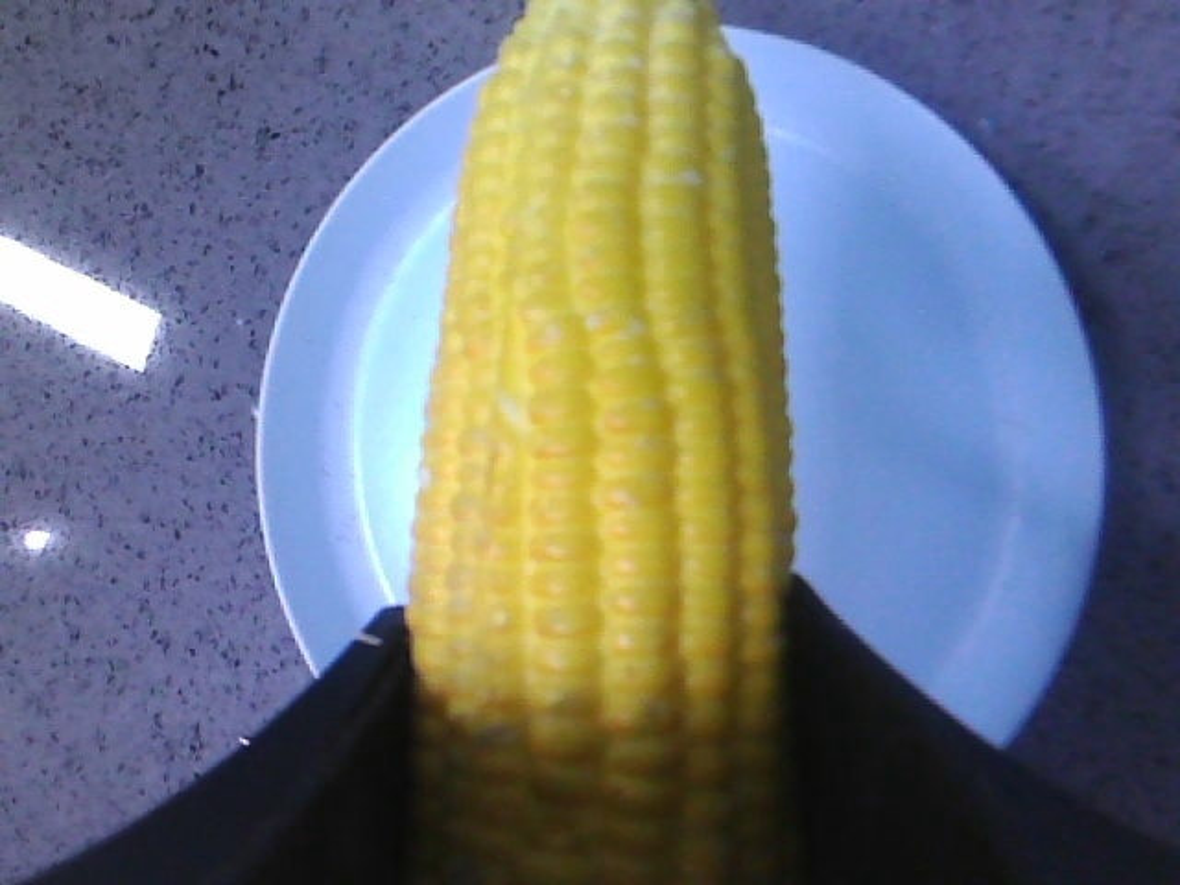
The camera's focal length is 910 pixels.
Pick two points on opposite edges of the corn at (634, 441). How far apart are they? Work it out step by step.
Physical size ~ 4.2 cm
Edges: (424, 441), (788, 441)
Size in pixels = 788 - 424 = 364 px
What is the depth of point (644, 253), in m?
0.10
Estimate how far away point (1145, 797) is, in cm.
18.3
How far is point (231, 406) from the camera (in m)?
0.25
